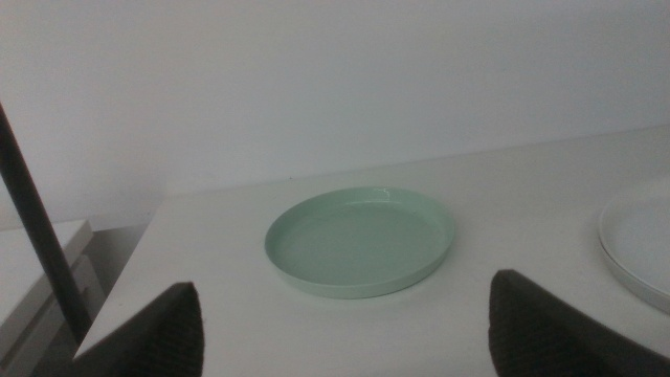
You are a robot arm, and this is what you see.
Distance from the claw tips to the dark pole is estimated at 359 millimetres.
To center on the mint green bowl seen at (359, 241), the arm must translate right.
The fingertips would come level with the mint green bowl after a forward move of 315 millimetres.
